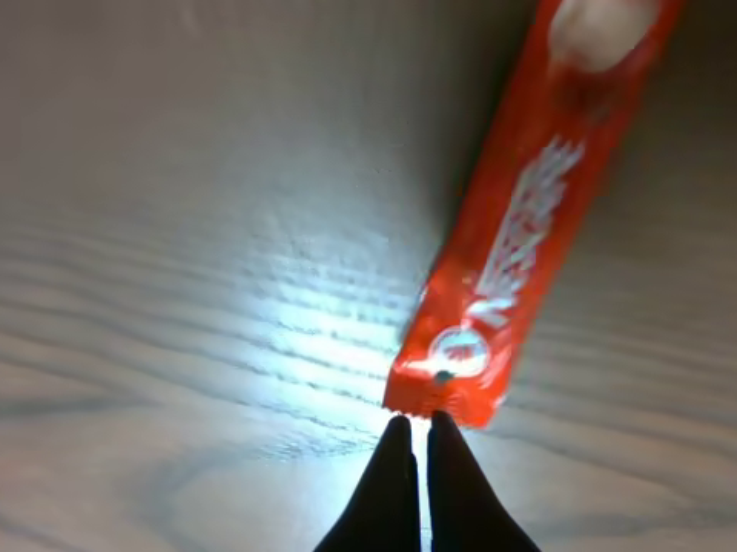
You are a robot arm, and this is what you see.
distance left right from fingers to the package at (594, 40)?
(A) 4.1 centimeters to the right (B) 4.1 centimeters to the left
A
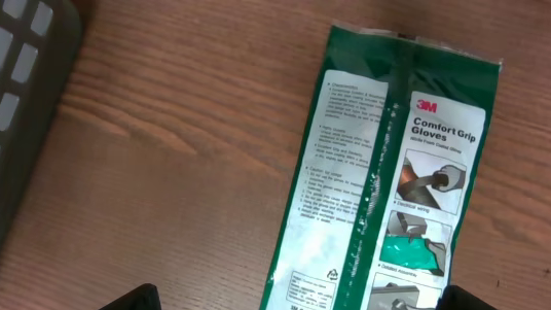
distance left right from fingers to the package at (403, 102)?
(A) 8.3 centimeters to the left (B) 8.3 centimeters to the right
B
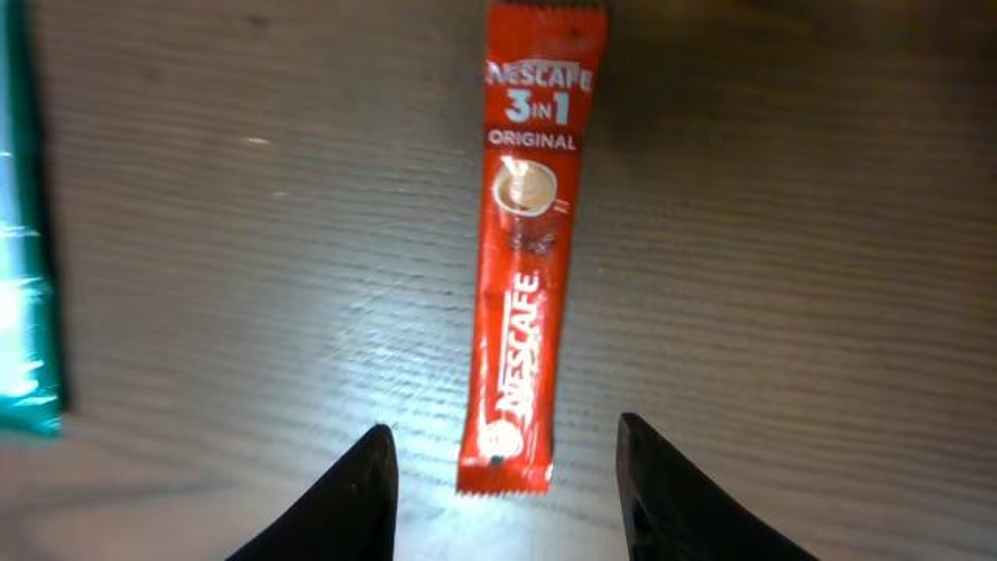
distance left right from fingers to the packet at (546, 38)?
1.4 centimeters to the right.
